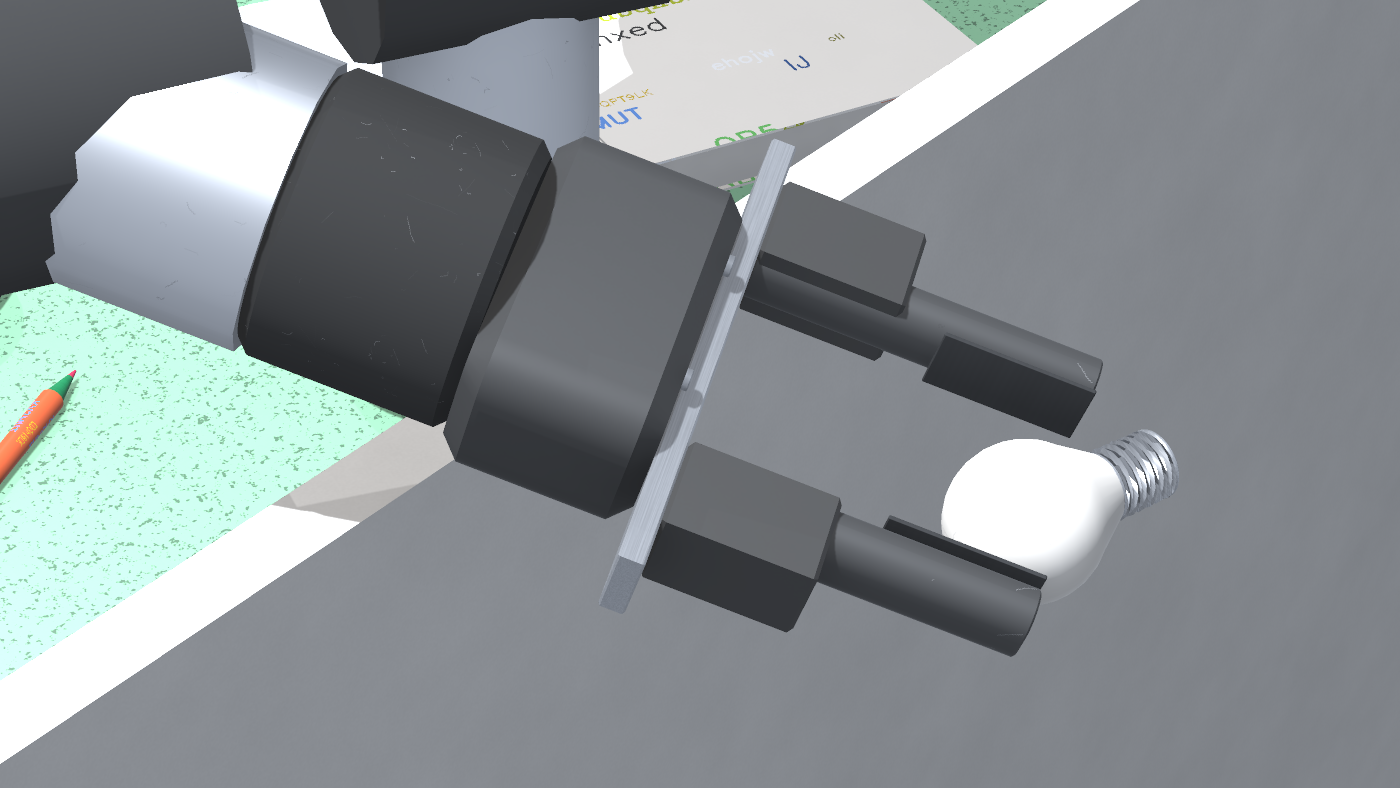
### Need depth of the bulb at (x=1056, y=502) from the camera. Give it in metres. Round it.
0.72

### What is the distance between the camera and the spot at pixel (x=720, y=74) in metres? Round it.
1.20

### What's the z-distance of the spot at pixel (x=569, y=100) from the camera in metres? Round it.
1.02

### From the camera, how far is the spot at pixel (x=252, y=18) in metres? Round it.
1.22

